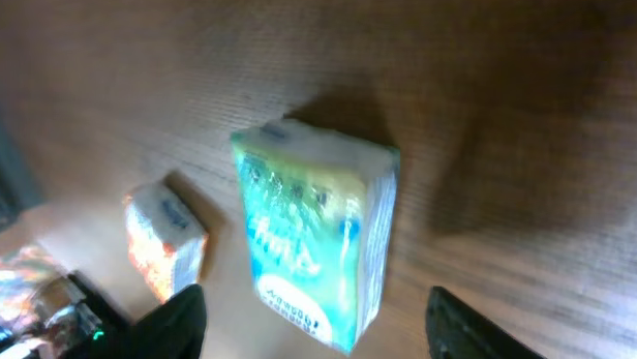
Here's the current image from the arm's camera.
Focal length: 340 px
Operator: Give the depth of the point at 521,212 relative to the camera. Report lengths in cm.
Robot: Maybe 8.9 centimeters.
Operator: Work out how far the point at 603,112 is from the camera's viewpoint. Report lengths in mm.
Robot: It's roughly 71 millimeters from the lens.
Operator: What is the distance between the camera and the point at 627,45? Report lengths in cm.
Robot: 6.4 centimeters from the camera.
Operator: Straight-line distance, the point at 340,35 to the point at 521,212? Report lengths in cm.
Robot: Roughly 7.0 centimeters in a straight line.
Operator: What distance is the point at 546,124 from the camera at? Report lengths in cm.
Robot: Roughly 7.7 centimeters.
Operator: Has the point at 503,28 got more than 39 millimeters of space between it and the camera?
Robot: Yes
